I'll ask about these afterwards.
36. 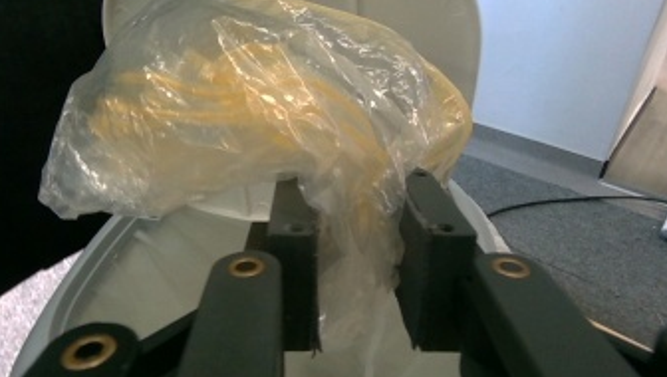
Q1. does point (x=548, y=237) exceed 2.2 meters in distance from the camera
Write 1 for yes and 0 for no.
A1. 0

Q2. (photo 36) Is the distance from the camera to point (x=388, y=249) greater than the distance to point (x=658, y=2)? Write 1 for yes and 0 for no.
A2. 0

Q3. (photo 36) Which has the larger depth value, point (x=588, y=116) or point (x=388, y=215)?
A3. point (x=588, y=116)

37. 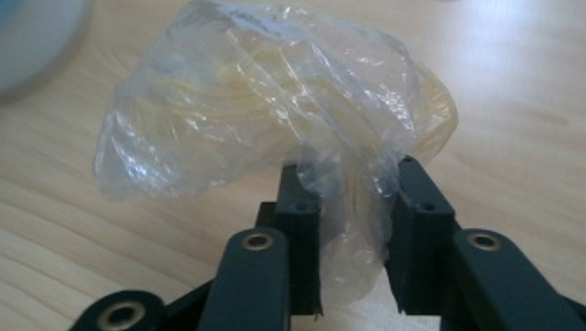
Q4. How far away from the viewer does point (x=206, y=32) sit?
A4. around 0.12 meters

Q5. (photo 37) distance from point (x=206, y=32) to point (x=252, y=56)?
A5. around 0.02 meters

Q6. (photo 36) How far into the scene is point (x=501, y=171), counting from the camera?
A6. around 1.67 meters

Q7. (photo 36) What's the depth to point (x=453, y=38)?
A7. around 0.18 meters

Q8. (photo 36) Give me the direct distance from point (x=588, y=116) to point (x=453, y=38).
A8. around 1.61 meters

